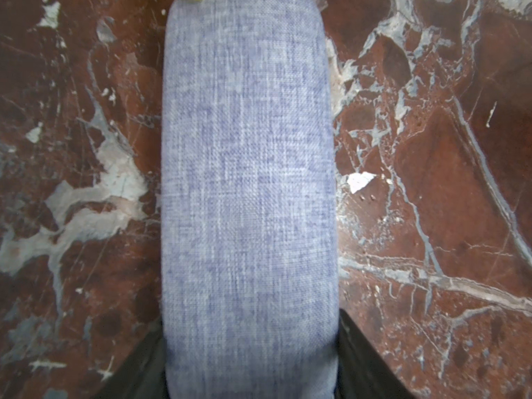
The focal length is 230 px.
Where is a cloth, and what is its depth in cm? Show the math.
Location: (250, 302)
Edge pixels: (161, 191), (334, 189)
Size in pixels = sqrt((334 - 161)^2 + (191 - 189)^2) = 173 px
Physical size ≈ 6.0 cm
Depth = focal length * physical size / size in pixels = 230 * 6.0 / 173 = 8.0 cm
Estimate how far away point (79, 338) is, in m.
0.094
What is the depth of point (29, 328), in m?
0.092
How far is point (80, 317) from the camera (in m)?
0.095
